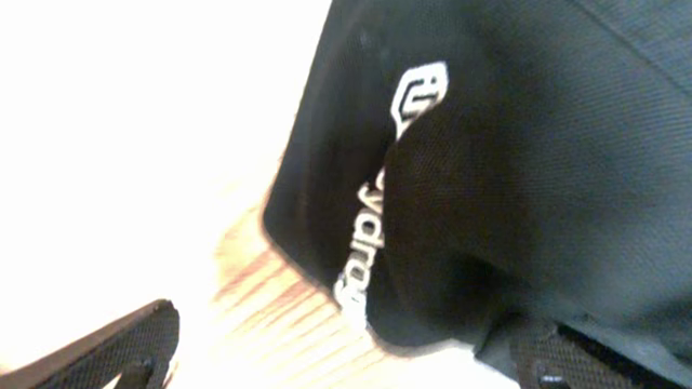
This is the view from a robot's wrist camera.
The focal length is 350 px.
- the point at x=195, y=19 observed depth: 13.7 cm
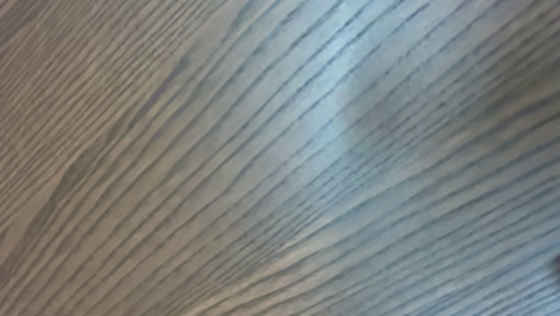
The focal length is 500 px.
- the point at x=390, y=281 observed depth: 27.4 cm
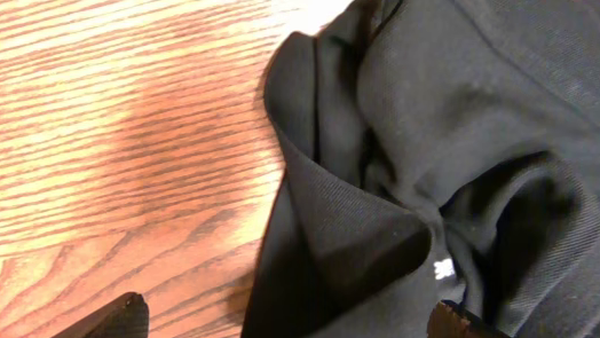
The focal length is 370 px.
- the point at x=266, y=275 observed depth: 18.9 cm
